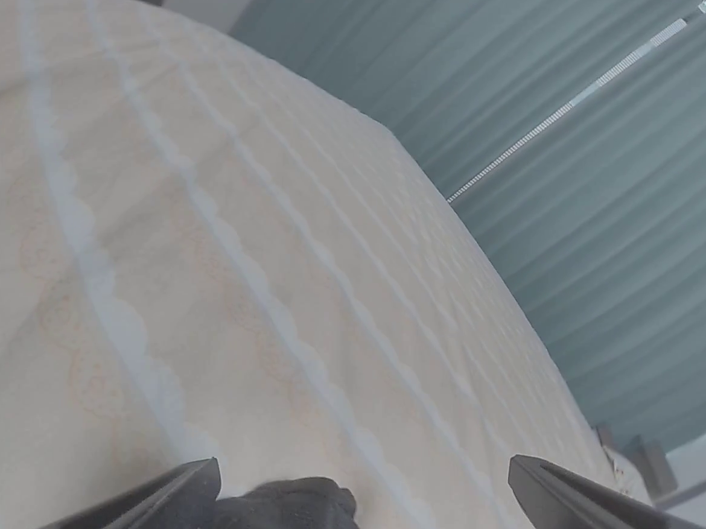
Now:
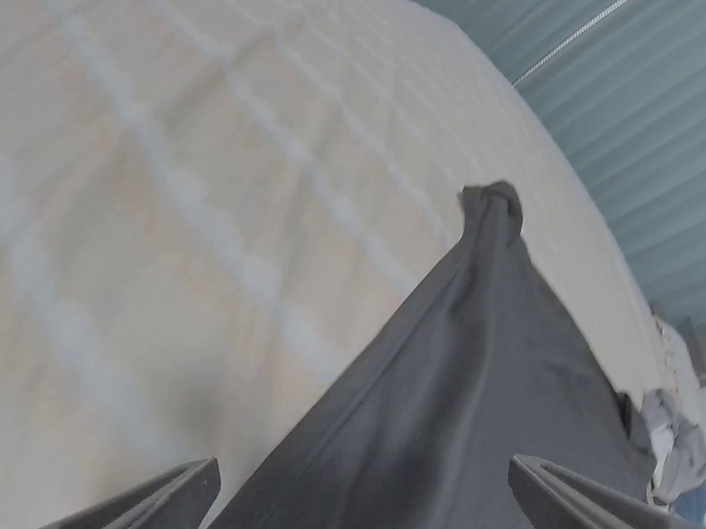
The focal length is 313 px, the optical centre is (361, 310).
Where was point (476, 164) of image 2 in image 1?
[316, 381]
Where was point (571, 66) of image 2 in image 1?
[510, 180]
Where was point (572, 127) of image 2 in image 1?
[509, 246]
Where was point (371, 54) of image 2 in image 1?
[135, 144]
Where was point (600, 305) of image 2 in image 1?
out of view
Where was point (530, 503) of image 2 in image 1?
on the gripper
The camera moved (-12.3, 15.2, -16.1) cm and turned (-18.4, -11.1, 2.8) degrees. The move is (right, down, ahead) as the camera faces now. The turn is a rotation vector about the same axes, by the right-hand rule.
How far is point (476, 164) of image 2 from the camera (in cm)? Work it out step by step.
In image 1: (316, 381)
Lens distortion: too large to triangulate
Depth by eye ≈ 32.8 cm
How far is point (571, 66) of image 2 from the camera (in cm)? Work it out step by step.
In image 1: (510, 180)
Lens distortion: too large to triangulate
Depth by eye ≈ 93.6 cm
